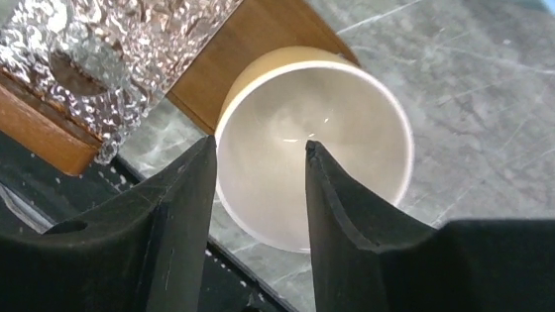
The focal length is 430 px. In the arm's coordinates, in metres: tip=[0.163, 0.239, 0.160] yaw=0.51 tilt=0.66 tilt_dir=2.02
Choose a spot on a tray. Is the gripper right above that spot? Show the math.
Tray: pixel (274, 37)
Going straight down, the gripper lands at: (257, 76)
Gap right in the image: about 0.010 m
Gap up in the image: about 0.028 m
Image right, in the arm's axes = (cos(yaw), sin(yaw)) = (cos(0.51), sin(0.51)) = (0.873, 0.488)
Image up, in the arm's axes = (-sin(yaw), cos(yaw)) = (-0.488, 0.873)
Move = gap right * image right + gap up * image up = 0.010 * (0.873, 0.488) + 0.028 * (-0.488, 0.873) = (-0.005, 0.029) m
New position = tip + move = (0.163, 0.239) + (-0.005, 0.029) = (0.158, 0.268) m
Length of the move = sqrt((-0.005)^2 + 0.029^2) = 0.029 m
Lined up (within 0.02 m)? 0.029 >= 0.02, so no
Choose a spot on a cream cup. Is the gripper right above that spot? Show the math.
Cream cup: pixel (343, 145)
Going straight down, the gripper lands at: (257, 76)
Gap right in the image: about 0.045 m
Gap up in the image: about -0.025 m
Image right, in the arm's axes = (cos(yaw), sin(yaw)) = (cos(0.51), sin(0.51)) = (0.873, 0.488)
Image up, in the arm's axes = (-sin(yaw), cos(yaw)) = (-0.488, 0.873)
Move = gap right * image right + gap up * image up = 0.045 * (0.873, 0.488) + (-0.025) * (-0.488, 0.873) = (0.051, 0.000) m
New position = tip + move = (0.163, 0.239) + (0.051, 0.000) = (0.214, 0.239) m
Length of the move = sqrt(0.051^2 + 0.000^2) = 0.051 m
Lined up (within 0.02 m)? 0.051 >= 0.02, so no
